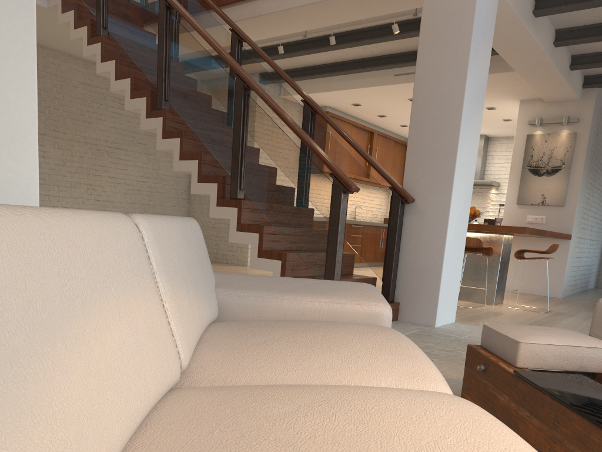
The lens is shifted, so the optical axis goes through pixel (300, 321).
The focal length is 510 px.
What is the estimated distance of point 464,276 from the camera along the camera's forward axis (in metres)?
6.23

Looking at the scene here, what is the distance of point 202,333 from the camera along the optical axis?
1.54 m

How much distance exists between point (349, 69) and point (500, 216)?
4985 millimetres

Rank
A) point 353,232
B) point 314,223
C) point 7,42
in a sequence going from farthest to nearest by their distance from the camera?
point 353,232
point 314,223
point 7,42

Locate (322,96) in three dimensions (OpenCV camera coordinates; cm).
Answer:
(35, -363, 829)

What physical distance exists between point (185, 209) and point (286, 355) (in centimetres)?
849

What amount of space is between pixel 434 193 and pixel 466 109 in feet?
2.20

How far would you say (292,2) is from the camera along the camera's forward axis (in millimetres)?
5095

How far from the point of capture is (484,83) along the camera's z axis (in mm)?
4229

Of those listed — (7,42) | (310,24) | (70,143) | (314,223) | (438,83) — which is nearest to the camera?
(7,42)

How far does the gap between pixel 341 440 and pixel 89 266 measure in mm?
466

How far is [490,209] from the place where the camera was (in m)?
10.6

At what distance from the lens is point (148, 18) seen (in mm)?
4681

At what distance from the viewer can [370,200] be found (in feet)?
14.8

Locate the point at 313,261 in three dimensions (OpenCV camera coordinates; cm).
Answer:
(9, -45, 384)

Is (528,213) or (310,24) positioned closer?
(310,24)

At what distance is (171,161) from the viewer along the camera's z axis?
8.89 m

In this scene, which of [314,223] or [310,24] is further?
[310,24]

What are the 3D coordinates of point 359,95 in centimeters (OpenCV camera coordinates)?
(91, -353, 800)

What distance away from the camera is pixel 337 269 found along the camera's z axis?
3703 mm

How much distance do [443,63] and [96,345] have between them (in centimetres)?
416

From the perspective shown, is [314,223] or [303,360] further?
[314,223]

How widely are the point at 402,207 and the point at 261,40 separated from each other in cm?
375
